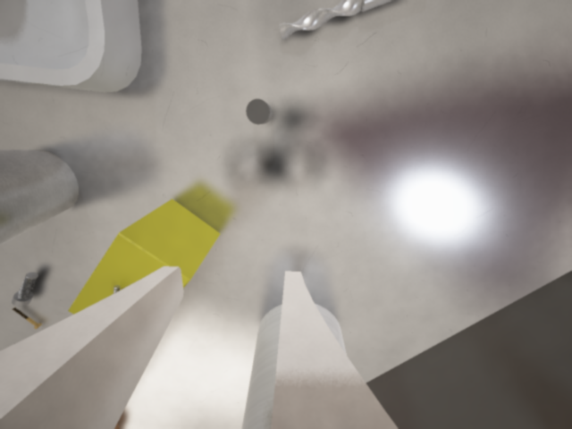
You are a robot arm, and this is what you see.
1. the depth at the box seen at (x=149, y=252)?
139 mm
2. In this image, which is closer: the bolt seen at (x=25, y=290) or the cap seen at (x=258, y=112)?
the cap
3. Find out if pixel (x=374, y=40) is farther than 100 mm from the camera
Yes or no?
yes
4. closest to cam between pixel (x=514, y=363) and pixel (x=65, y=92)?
pixel (x=65, y=92)
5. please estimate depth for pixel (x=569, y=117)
167 mm
